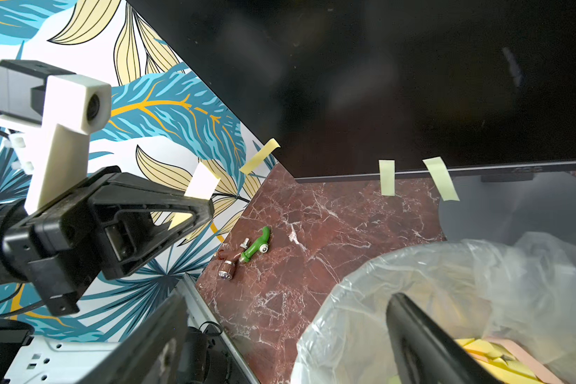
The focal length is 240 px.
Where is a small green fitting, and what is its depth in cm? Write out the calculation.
Pixel: (260, 245)
Edge pixels: (245, 262), (270, 233)
Apparent span = sqrt((270 - 245)**2 + (262 - 233)**2) = 38 px
Real span ~ 9.5 cm
Distance from the camera = focal length * real span / apparent span = 240 * 9.5 / 38 = 60.0 cm
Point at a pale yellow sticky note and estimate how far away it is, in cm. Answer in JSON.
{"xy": [435, 165], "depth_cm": 29.5}
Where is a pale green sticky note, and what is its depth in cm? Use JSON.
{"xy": [386, 165], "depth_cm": 32.4}
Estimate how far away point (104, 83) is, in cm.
16.5
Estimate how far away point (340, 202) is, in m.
0.578
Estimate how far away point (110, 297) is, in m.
0.613
